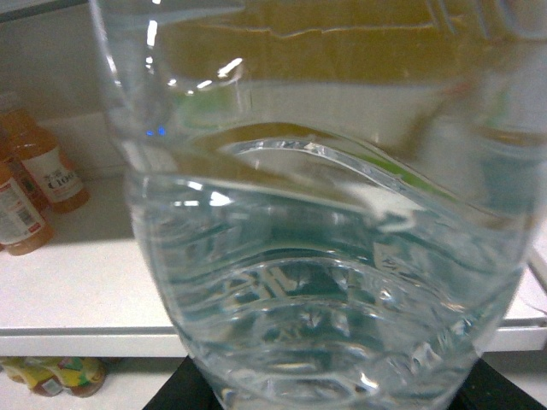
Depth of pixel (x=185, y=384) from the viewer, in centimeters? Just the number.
6.4

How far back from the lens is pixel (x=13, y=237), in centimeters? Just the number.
49.0

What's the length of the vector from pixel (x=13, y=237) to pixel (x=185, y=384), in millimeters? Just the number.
563

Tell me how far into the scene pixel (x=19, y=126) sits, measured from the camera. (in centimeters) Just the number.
52.1

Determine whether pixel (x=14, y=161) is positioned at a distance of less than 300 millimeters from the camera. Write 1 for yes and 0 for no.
0

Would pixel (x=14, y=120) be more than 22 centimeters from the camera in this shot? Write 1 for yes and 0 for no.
1

